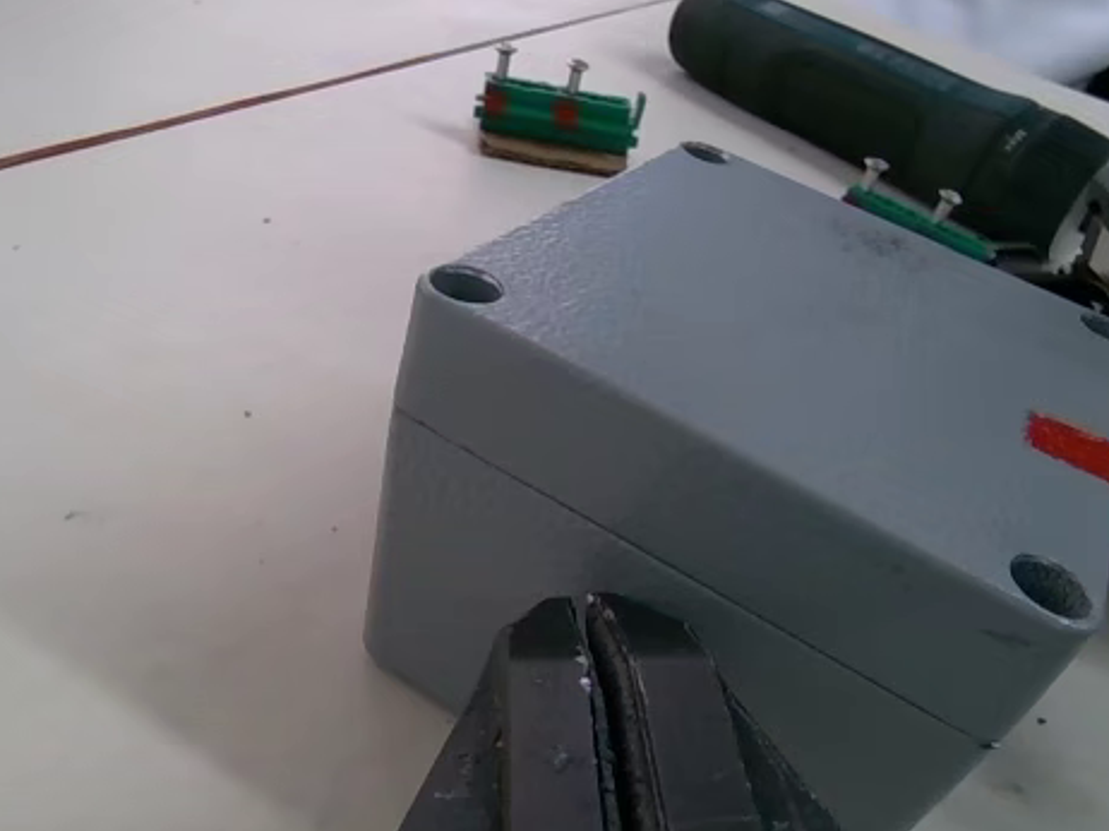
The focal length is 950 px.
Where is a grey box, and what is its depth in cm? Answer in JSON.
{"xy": [718, 397], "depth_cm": 9.4}
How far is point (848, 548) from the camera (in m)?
0.086
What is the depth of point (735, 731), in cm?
7.5
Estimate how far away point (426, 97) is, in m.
0.293
